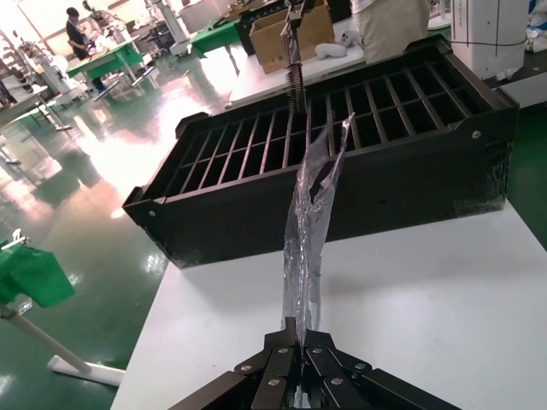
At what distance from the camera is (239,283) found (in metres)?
0.56

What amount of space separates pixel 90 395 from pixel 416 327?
1475 millimetres

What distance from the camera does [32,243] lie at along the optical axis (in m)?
2.67

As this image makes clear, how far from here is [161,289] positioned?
62.3 centimetres

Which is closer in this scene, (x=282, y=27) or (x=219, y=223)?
(x=219, y=223)

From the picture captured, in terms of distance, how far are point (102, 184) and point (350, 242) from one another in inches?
123.83

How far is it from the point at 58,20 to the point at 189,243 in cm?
630.0

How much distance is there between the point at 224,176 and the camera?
59.0cm

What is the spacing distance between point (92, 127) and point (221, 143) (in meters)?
4.91

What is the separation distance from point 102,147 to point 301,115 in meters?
3.93

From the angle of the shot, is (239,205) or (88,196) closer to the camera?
(239,205)

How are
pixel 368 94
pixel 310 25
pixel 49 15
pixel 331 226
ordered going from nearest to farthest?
pixel 331 226 → pixel 368 94 → pixel 310 25 → pixel 49 15

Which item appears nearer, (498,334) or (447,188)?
(498,334)

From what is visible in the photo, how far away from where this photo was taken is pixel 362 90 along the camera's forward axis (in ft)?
2.20

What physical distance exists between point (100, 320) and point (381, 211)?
5.630ft

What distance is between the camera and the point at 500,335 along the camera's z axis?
35.9cm

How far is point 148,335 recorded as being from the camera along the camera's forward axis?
548mm

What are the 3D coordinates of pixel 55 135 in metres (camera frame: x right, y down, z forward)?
(-3.379, -1.063, 5.179)

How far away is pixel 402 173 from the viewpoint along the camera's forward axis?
45.8cm

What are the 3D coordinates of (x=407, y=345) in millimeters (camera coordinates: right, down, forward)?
(157, 164, 385)

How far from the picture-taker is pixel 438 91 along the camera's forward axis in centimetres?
56.6

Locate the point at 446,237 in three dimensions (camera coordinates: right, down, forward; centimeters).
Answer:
(25.2, 4.8, 48.1)

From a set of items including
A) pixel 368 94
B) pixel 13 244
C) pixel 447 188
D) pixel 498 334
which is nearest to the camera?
pixel 498 334
